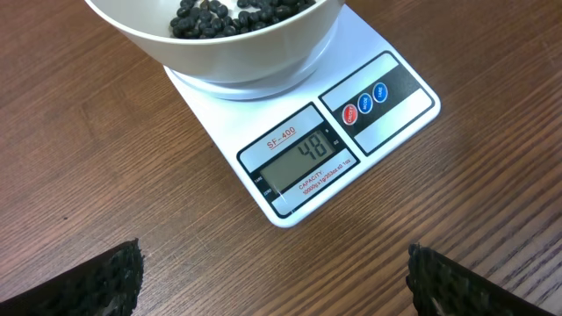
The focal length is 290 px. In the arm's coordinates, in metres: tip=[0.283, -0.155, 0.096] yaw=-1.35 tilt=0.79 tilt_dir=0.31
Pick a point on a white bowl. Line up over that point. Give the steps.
White bowl: at (239, 58)
Going straight down, the gripper lands at: (294, 258)
Error right in the picture: about -0.022 m
Error up in the picture: about 0.096 m
Picture right, in the arm's axes = (cos(yaw), sin(yaw)) = (cos(-1.35), sin(-1.35)) = (0.219, -0.976)
Picture up, in the arm's axes = (-sin(yaw), cos(yaw)) = (0.976, 0.219)
Move = error right * picture right + error up * picture up = -0.022 * (0.219, -0.976) + 0.096 * (0.976, 0.219) = (0.089, 0.042) m
New position = tip + move = (0.283, -0.155) + (0.089, 0.042) = (0.372, -0.113) m
Distance to move = sqrt(0.089^2 + 0.042^2) = 0.098 m
Lined up before the move (within 0.02 m)? 0.098 >= 0.02, so no
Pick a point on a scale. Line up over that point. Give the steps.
Scale: at (303, 126)
Going straight down, the gripper lands at: (294, 258)
Error right in the picture: about 0.009 m
Error up in the picture: about 0.088 m
Picture right, in the arm's axes = (cos(yaw), sin(yaw)) = (cos(-1.35), sin(-1.35)) = (0.219, -0.976)
Picture up, in the arm's axes = (-sin(yaw), cos(yaw)) = (0.976, 0.219)
Move = error right * picture right + error up * picture up = 0.009 * (0.219, -0.976) + 0.088 * (0.976, 0.219) = (0.088, 0.010) m
New position = tip + move = (0.283, -0.155) + (0.088, 0.010) = (0.371, -0.145) m
Distance to move = sqrt(0.088^2 + 0.010^2) = 0.089 m
Lined up before the move (within 0.02 m)? 0.089 >= 0.02, so no
